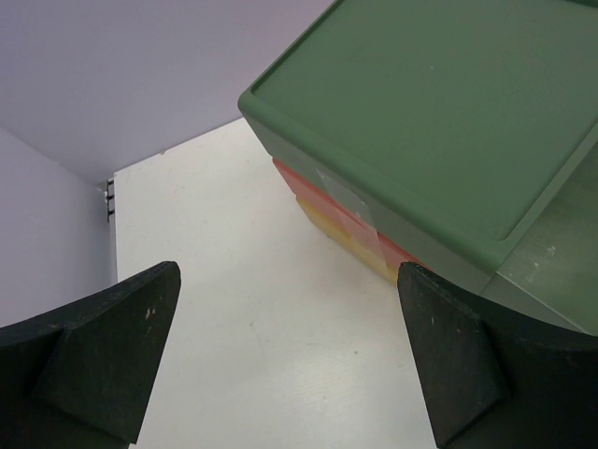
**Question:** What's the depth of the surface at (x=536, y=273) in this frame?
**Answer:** About 0.173 metres.

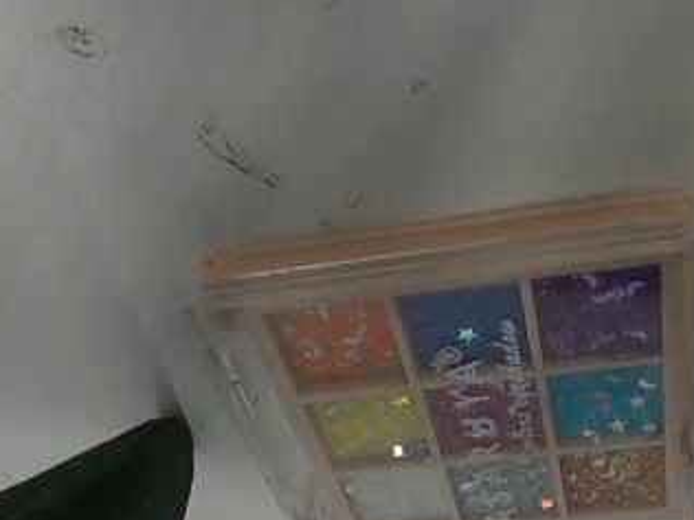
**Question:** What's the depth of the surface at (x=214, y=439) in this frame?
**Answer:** About 0.154 metres.

